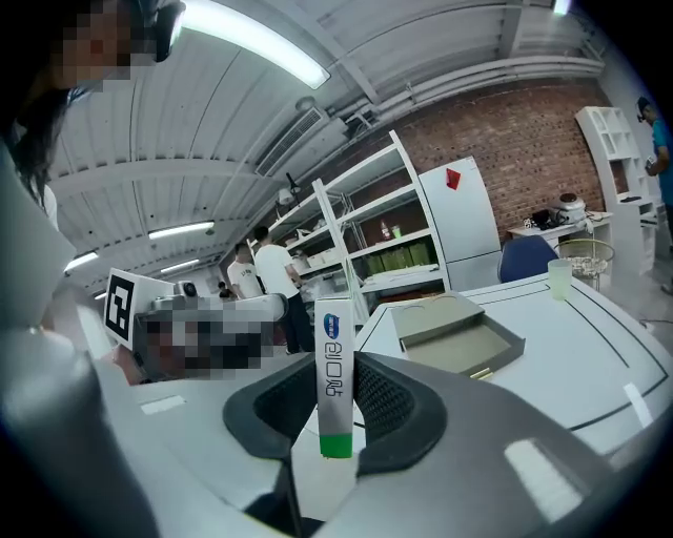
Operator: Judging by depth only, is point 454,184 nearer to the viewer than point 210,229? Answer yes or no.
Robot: Yes
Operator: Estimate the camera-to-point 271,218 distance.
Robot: About 3.27 meters
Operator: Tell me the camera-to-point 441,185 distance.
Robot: About 1.15 meters
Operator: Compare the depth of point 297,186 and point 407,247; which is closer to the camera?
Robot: Point 407,247
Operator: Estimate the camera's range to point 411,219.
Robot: About 1.90 meters
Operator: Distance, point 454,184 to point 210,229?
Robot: About 4.16 meters
